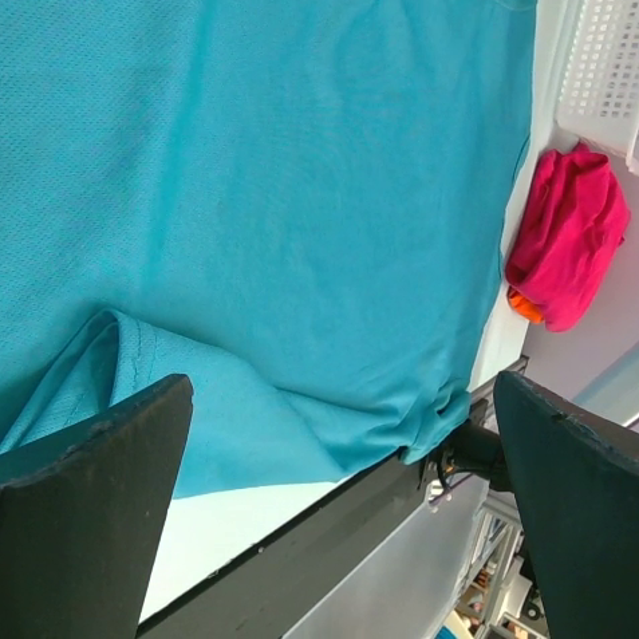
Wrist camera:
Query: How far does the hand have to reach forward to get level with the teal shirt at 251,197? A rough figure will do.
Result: 15 centimetres
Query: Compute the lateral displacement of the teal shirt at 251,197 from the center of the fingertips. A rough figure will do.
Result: left: 5 centimetres
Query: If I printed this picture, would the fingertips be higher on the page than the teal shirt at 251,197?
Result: no
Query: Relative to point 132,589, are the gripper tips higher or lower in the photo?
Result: higher
